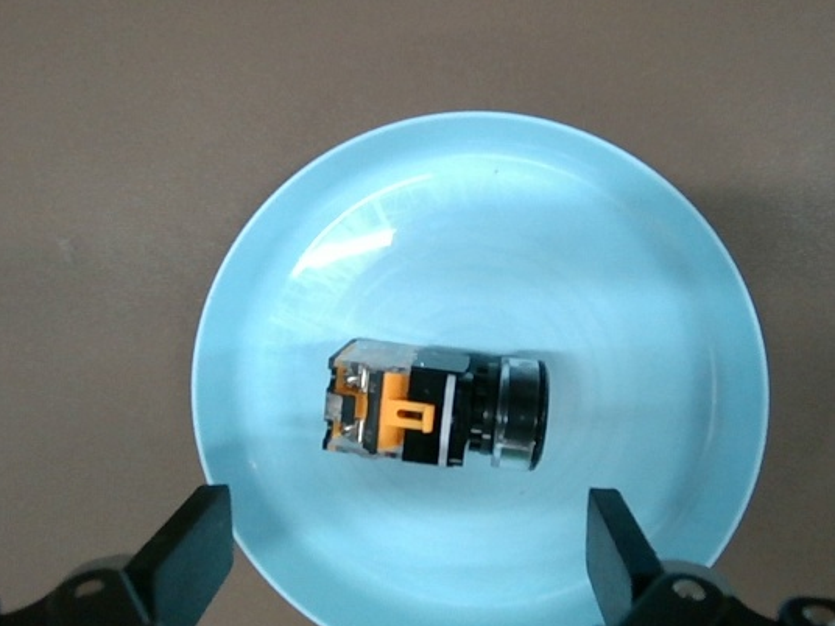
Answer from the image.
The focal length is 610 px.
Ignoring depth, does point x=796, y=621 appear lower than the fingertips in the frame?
Yes
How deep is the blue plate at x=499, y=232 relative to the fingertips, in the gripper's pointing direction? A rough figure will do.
0.04 m
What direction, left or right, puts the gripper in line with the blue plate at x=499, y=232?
Right
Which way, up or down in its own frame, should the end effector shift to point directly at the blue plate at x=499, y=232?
Up
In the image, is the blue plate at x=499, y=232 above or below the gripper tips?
Above
